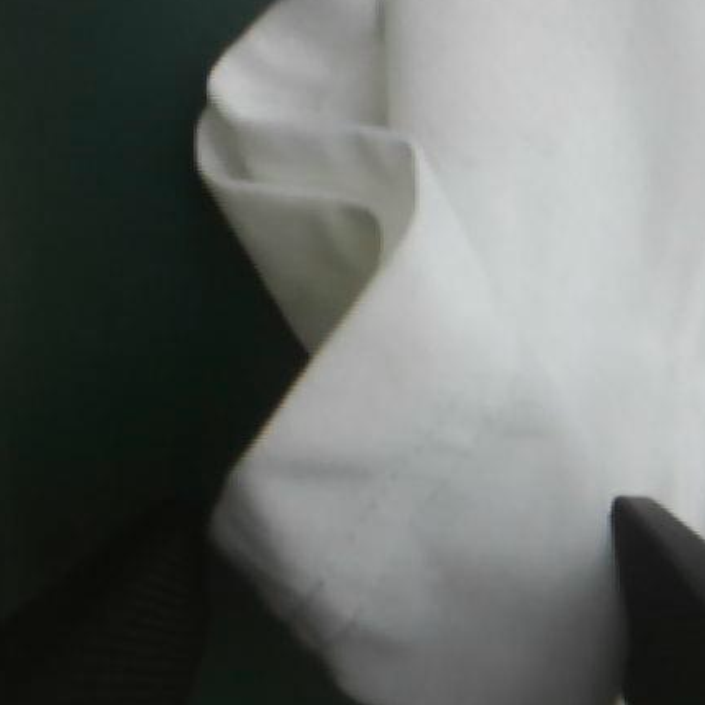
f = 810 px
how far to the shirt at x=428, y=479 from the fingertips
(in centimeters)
Something like 2.7 cm.
